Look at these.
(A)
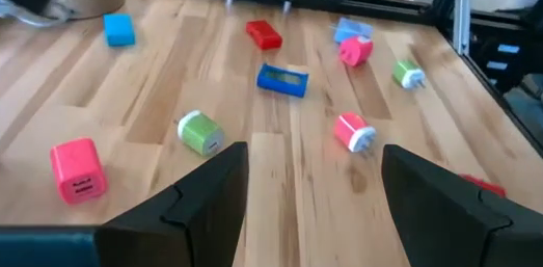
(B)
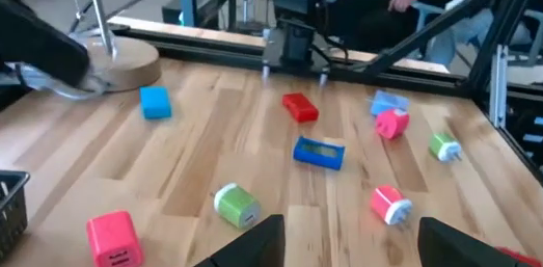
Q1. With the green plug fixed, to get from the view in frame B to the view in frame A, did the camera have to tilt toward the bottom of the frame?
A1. Yes.

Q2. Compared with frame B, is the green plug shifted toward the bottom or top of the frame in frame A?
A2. Top.

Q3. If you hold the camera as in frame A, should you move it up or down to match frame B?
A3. Up.

